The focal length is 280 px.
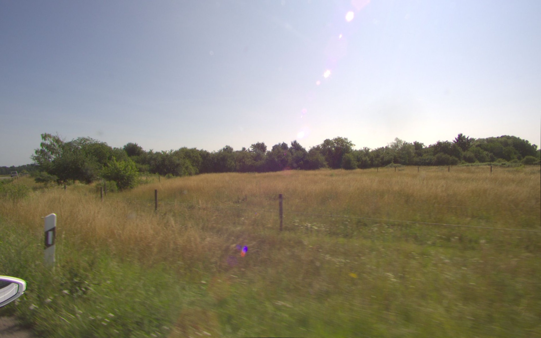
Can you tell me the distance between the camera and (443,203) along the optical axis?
41.0ft

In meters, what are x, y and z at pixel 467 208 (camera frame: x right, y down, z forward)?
(8.37, 1.41, 11.75)

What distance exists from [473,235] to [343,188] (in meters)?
9.86

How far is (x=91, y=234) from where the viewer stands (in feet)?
22.6

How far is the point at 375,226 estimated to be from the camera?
1043 centimetres

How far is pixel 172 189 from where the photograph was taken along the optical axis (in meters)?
23.2

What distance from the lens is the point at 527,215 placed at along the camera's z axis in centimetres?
1016

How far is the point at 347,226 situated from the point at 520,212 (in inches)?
271

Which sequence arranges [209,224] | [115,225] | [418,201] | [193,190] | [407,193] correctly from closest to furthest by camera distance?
[115,225] < [209,224] < [418,201] < [407,193] < [193,190]

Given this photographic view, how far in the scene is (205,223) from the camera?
887 cm

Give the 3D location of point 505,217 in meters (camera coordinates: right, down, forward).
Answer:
(8.94, 1.60, 10.53)

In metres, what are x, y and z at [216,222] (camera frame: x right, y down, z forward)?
(-2.11, 1.83, 10.82)

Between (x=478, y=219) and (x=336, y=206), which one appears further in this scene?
(x=336, y=206)

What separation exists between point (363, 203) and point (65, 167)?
46.3 metres

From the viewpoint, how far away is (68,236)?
6.59m

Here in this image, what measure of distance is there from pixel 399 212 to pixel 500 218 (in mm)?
3551

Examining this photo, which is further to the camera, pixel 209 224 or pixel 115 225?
pixel 209 224

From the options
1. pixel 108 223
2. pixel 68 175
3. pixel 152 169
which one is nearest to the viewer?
pixel 108 223

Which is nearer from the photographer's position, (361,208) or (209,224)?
(209,224)

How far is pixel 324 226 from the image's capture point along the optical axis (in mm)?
9708

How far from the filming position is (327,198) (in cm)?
1639

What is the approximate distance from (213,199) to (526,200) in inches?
664

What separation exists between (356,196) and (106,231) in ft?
44.5
